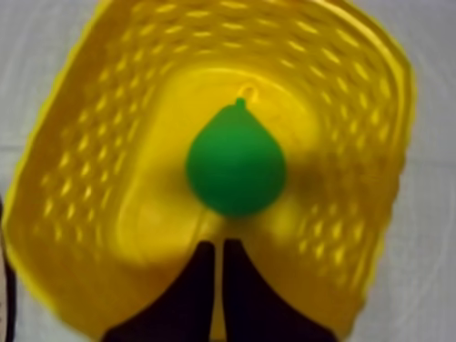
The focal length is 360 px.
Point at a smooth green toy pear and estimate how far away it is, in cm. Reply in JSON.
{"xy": [236, 165], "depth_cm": 25.3}
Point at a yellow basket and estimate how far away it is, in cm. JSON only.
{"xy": [108, 221], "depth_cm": 23.0}
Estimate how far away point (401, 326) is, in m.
0.238
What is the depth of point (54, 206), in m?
0.179
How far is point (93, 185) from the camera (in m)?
0.213
